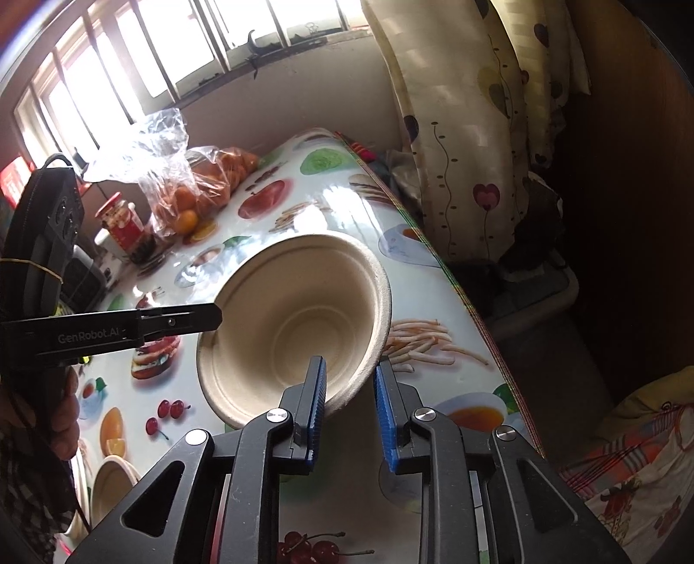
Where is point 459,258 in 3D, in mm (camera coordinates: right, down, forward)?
(188, -61, 413)

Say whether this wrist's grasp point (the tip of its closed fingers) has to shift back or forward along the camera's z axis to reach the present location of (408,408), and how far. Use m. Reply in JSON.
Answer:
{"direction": "back", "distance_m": 0.046}

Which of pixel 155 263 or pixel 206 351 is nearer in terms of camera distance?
pixel 206 351

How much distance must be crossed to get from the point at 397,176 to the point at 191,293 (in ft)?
1.541

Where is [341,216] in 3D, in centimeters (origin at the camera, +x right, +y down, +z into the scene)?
(-0.5, -8.0, 26.3)

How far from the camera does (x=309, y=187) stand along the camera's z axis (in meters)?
0.321

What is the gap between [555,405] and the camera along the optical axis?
1.566 ft

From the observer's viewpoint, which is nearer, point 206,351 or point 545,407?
point 206,351

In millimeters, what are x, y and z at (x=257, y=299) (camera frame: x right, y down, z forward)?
(-65, 3, 188)

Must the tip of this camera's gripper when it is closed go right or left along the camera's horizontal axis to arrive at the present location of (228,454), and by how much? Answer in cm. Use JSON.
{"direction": "left", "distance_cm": 3.6}

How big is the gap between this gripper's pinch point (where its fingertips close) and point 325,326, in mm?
58

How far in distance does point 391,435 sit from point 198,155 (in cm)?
50.1

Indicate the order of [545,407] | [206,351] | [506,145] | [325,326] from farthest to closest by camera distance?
1. [545,407]
2. [506,145]
3. [325,326]
4. [206,351]

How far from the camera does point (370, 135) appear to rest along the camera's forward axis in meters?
0.559

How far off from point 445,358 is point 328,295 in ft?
0.288

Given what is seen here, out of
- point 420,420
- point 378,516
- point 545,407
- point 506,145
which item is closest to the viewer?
point 420,420

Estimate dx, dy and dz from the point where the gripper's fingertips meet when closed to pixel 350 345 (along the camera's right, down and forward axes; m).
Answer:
(0.002, -0.004, 0.040)

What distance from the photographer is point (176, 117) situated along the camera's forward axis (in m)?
0.334

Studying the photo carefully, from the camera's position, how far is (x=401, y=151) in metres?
0.589

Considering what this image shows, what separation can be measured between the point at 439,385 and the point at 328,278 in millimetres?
99

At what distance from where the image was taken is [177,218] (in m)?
0.361

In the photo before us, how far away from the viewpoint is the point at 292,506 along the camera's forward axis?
0.410 ft

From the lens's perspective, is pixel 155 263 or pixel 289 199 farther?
pixel 155 263

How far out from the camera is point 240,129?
1.606 ft

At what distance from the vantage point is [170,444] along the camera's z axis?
16.9 cm

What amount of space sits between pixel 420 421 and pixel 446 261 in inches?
15.71

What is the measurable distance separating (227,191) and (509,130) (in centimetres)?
44.1
